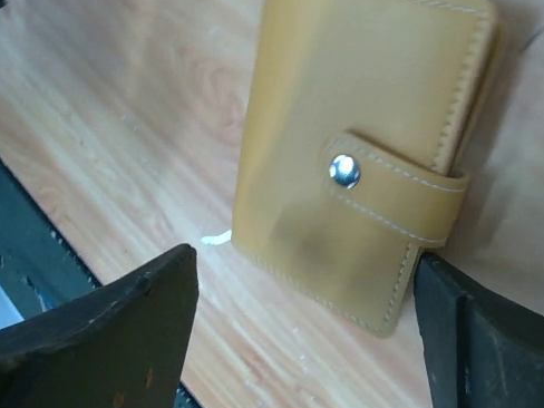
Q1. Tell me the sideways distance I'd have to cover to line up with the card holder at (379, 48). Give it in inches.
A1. Right 0.8 inches

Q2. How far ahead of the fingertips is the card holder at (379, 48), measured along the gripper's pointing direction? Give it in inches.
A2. 1.3 inches

